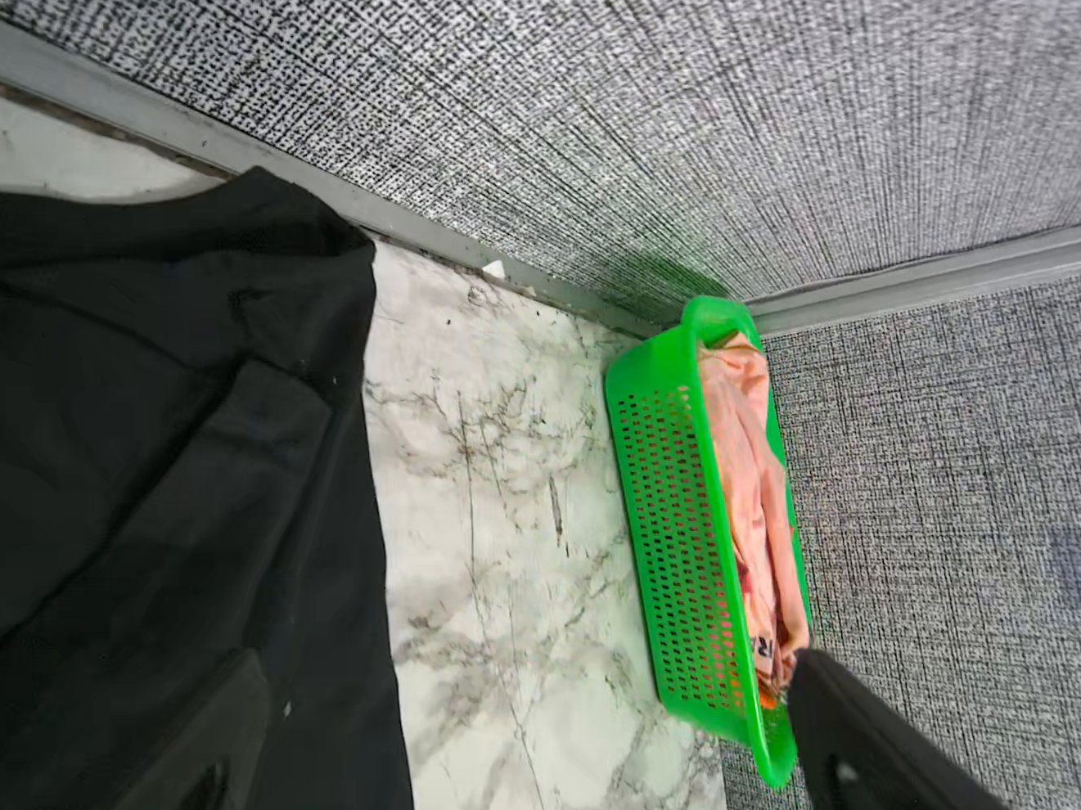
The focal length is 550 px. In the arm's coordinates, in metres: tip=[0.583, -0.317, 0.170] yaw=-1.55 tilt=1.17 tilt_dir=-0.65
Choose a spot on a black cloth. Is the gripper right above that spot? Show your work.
Black cloth: at (47, 484)
Going straight down, the gripper lands at: (151, 628)
Error right in the image ~ -0.034 m
Error up in the image ~ 0.038 m
Image right, in the arm's axes = (cos(yaw), sin(yaw)) = (cos(-1.55), sin(-1.55)) = (0.021, -1.000)
Image up, in the arm's axes = (-sin(yaw), cos(yaw)) = (1.000, 0.021)
Move = error right * image right + error up * image up = -0.034 * (0.021, -1.000) + 0.038 * (1.000, 0.021) = (0.037, 0.035) m
New position = tip + move = (0.583, -0.317) + (0.037, 0.035) = (0.620, -0.282) m
Length of the move = sqrt(0.037**2 + 0.035**2) = 0.051 m
Lined up (within 0.02 m)? 0.051 >= 0.02, so no
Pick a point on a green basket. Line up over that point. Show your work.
Green basket: at (680, 532)
Going straight down, the gripper lands at: (151, 628)
Error right in the image ~ 0.358 m
Error up in the image ~ 0.042 m
Image right, in the arm's axes = (cos(yaw), sin(yaw)) = (cos(-1.55), sin(-1.55)) = (0.021, -1.000)
Image up, in the arm's axes = (-sin(yaw), cos(yaw)) = (1.000, 0.021)
Move = error right * image right + error up * image up = 0.358 * (0.021, -1.000) + 0.042 * (1.000, 0.021) = (0.050, -0.357) m
New position = tip + move = (0.583, -0.317) + (0.050, -0.357) = (0.633, -0.674) m
Length of the move = sqrt(0.050**2 + (-0.357)**2) = 0.360 m
Lined up before moving (within 0.02 m)? 0.360 >= 0.02, so no
